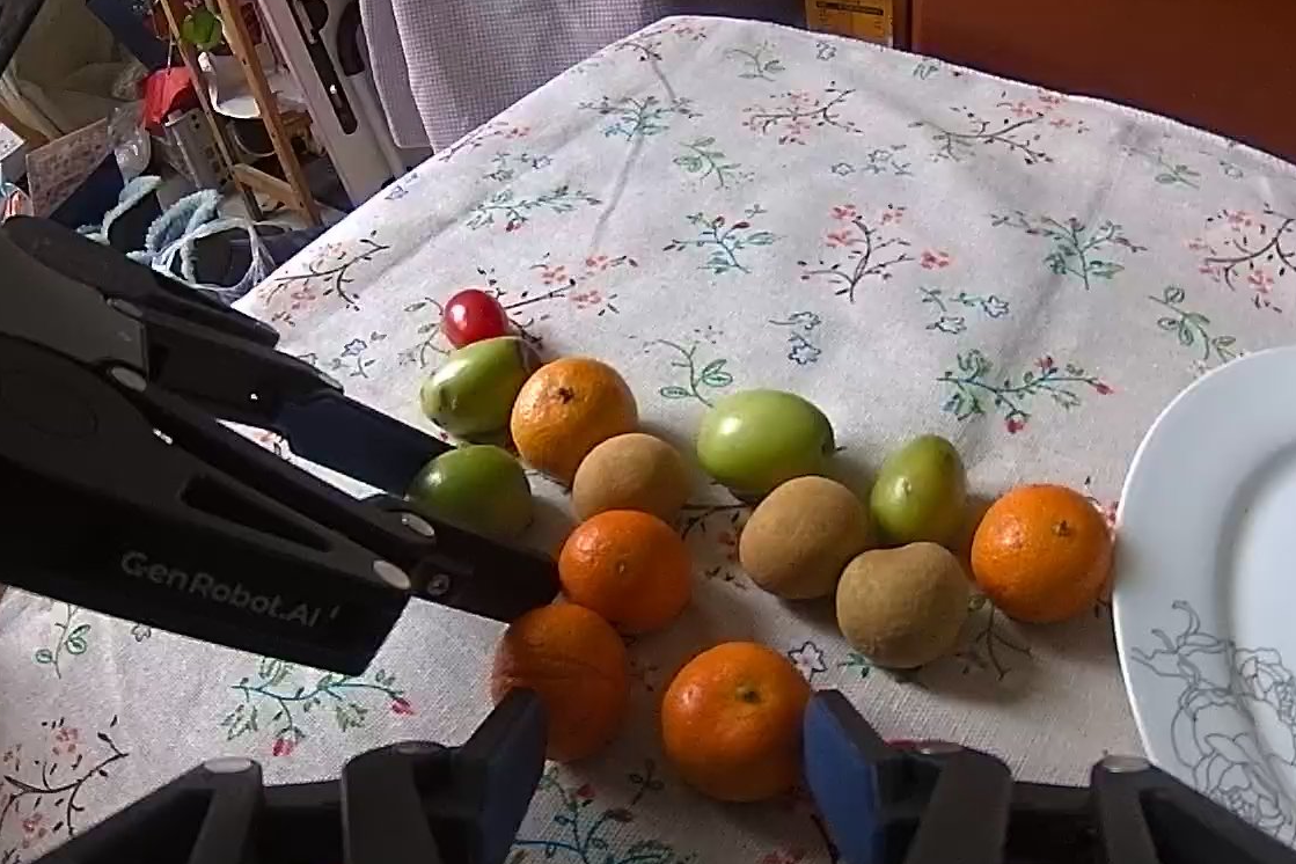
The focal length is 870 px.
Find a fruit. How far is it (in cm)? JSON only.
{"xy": [734, 708], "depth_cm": 16.4}
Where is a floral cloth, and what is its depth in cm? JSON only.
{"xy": [727, 206], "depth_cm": 31.4}
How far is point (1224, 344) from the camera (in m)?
0.238
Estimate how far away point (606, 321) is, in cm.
28.1
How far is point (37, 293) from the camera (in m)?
0.126
